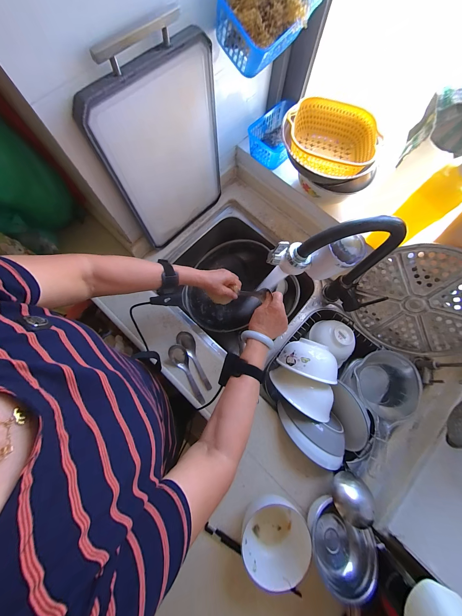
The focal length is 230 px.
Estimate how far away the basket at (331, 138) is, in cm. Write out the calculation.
Endpoints: (283, 137), (380, 137)
Real size ≈ 22.1 cm
Size in pixels = 380 - 283 = 97 px
Distance from the camera = focal length * real size / size in pixels = 230 * 22.1 / 97 = 52.4 cm
